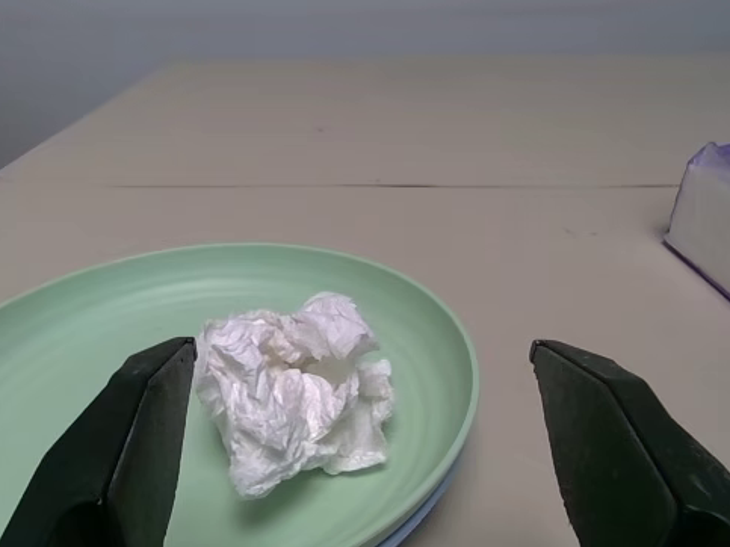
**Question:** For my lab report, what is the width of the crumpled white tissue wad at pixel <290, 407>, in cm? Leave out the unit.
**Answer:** 4.5

